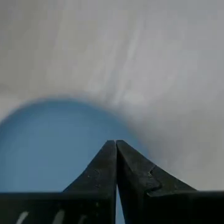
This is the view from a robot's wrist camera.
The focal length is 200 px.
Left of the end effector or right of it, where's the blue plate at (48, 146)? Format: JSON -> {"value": "left"}
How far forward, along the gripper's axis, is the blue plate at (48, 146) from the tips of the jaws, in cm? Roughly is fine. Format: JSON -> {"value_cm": 10}
